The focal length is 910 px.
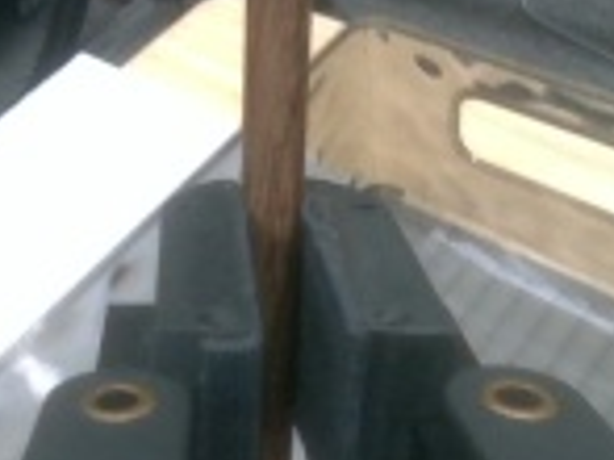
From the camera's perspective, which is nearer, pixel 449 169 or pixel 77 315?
pixel 77 315

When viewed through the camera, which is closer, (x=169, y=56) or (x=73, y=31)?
(x=169, y=56)

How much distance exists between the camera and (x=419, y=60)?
0.288 m

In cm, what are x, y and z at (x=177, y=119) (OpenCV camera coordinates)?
(-5.6, -4.7, 38.4)

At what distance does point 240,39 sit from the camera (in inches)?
17.14

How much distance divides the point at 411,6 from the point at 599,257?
126.7 centimetres

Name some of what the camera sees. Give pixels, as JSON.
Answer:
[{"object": "brown stick", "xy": [277, 6]}]

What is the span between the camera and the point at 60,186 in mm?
365

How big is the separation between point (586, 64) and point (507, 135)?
1143 mm

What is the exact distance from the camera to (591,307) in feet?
0.989

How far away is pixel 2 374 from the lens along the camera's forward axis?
218 mm

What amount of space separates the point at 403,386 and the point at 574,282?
24.5 centimetres

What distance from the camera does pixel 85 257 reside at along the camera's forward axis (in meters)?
0.339

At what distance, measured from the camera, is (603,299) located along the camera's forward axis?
0.303 m

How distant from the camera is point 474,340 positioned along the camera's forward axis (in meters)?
0.298

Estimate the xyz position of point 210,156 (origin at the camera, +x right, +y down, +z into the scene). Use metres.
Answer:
(-0.040, -0.030, 0.367)

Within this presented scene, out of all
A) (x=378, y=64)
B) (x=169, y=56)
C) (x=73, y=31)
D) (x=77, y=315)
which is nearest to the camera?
(x=77, y=315)

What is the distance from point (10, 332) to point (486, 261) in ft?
0.554
